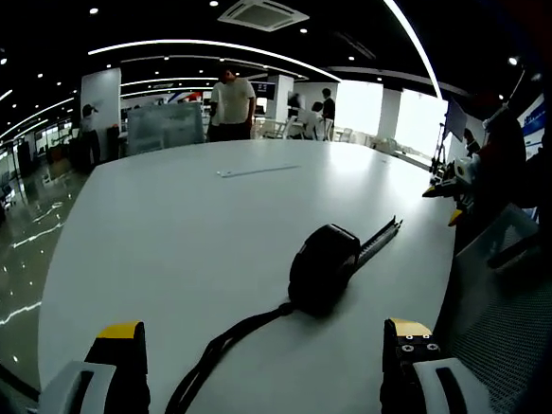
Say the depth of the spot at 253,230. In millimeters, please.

322 millimeters.

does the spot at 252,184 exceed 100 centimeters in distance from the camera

No.

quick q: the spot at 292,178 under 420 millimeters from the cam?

No.

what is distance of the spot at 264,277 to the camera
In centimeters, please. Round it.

24 centimeters.

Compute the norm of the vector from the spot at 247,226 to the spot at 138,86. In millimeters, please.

7785 millimeters.

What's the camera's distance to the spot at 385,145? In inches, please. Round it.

167 inches.

